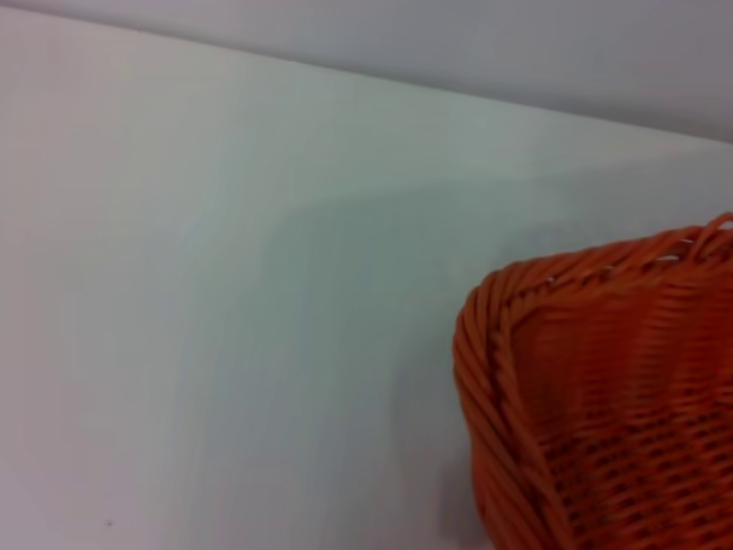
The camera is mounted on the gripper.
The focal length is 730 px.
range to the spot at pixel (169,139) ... 31.6 centimetres
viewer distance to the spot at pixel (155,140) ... 31.4 centimetres
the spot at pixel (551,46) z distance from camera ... 34.2 centimetres
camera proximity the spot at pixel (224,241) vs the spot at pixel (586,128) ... the spot at pixel (224,241)
